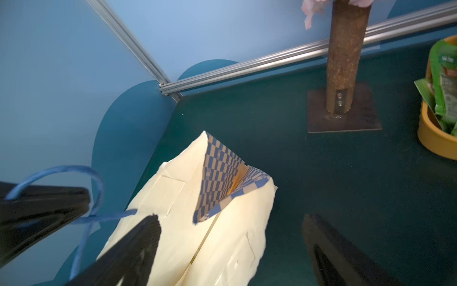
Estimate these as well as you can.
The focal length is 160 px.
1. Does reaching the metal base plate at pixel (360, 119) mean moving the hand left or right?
right
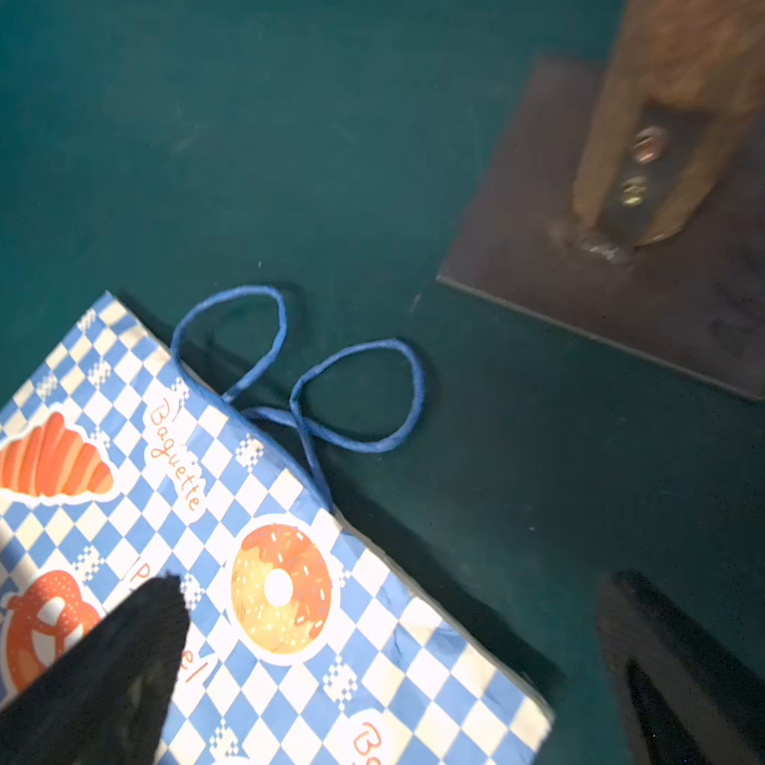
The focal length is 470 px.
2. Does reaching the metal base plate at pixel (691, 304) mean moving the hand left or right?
right
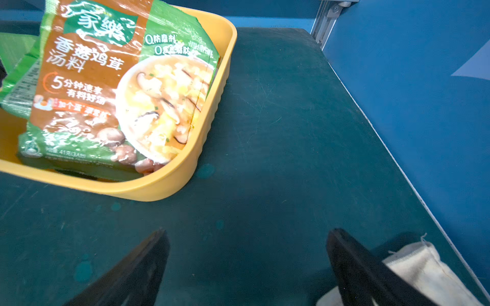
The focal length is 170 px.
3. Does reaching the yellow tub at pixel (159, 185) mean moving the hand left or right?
left
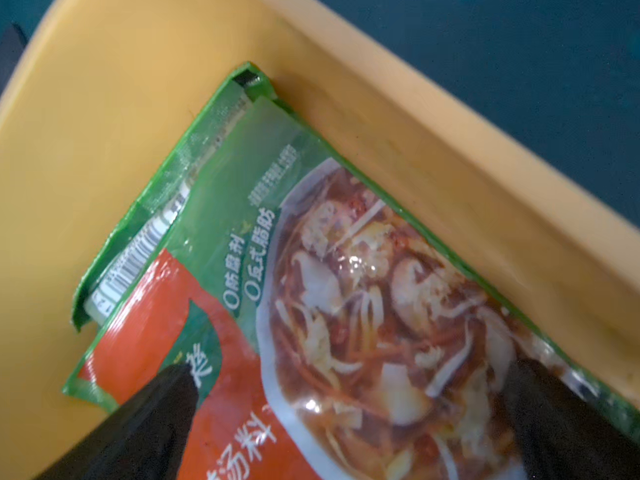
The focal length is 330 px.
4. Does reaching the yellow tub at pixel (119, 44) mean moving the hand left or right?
left
